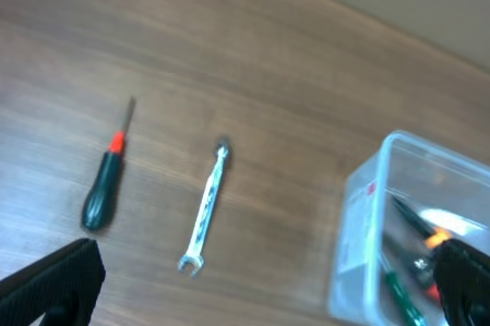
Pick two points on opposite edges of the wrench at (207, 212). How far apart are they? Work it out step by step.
True size ≈ 12.7 cm
Edge pixels: (191, 263), (229, 147)
Size in pixels = sqrt((229 - 191)^2 + (263 - 147)^2) = 122 px
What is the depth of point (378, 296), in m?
0.38
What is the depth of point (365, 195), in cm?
35.3
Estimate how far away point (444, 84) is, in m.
0.57
